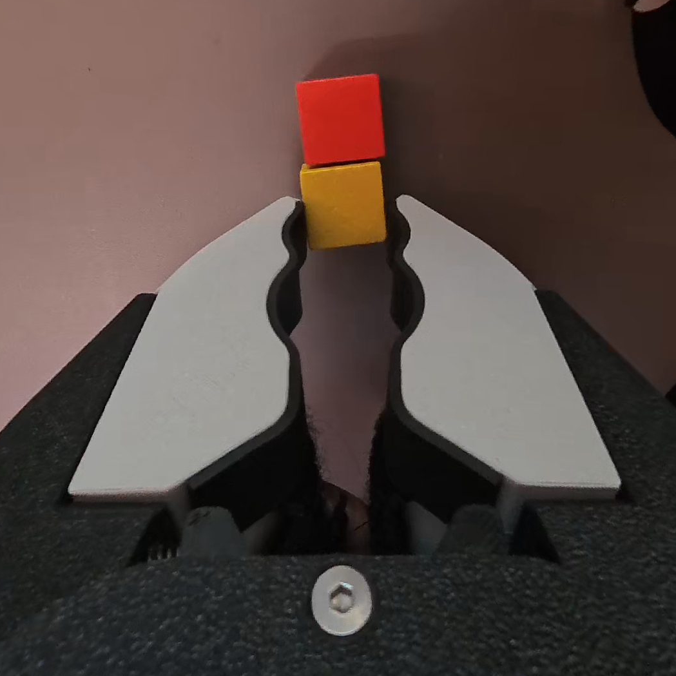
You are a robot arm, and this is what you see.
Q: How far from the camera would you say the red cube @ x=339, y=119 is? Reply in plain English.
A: From the viewpoint of this photo, the red cube @ x=339, y=119 is 4.6 inches away.
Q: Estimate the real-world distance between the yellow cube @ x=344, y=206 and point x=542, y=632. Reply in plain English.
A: The vector from the yellow cube @ x=344, y=206 to point x=542, y=632 has a length of 3.7 inches.
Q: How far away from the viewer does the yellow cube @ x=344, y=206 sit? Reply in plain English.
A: The distance between the camera and the yellow cube @ x=344, y=206 comes out to 4.9 inches.
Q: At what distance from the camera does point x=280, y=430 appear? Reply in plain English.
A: Point x=280, y=430 lies at roughly 2.9 inches from the camera.
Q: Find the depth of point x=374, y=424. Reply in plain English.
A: Point x=374, y=424 sits 7.3 inches from the camera.
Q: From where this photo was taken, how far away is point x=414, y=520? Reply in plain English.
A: Along the camera's viewing axis, point x=414, y=520 is 7.9 inches out.
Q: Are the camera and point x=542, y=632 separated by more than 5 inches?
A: no
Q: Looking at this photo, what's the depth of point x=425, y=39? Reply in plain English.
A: Looking through the camera, point x=425, y=39 is about 5.0 inches away.
